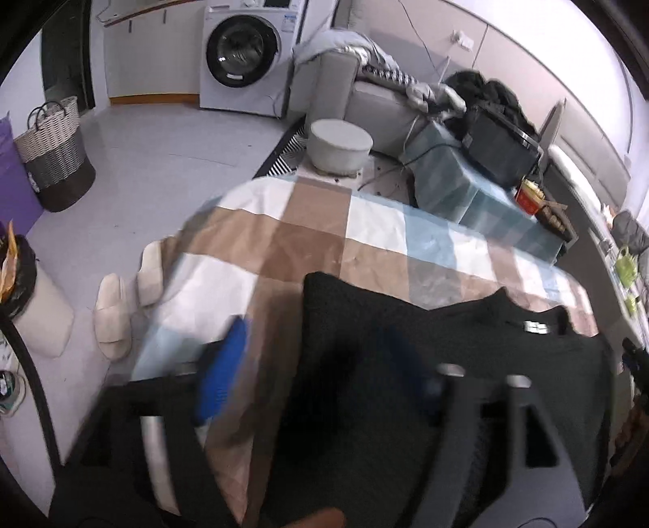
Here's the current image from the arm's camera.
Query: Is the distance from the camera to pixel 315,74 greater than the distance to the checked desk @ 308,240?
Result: Yes
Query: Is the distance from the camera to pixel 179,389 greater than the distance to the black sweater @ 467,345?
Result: No
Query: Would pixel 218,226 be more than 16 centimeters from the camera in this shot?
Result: Yes
